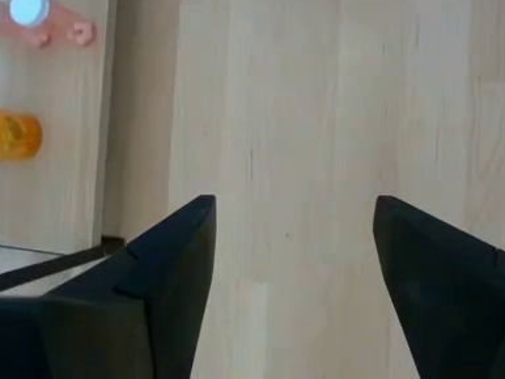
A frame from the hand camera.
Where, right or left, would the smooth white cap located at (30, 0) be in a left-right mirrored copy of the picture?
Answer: right
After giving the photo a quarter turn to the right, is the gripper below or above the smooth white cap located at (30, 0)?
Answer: below
